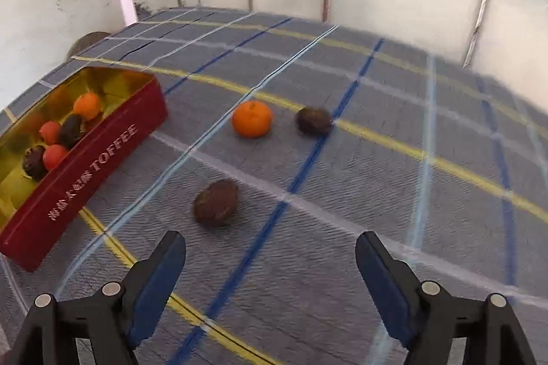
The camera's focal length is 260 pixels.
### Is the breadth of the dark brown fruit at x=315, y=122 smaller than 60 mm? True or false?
true

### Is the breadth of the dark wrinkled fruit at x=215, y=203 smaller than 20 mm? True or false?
false

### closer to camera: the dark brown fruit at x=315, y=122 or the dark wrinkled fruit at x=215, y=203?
dark wrinkled fruit

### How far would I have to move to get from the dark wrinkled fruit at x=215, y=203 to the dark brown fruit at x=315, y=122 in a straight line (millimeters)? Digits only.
117

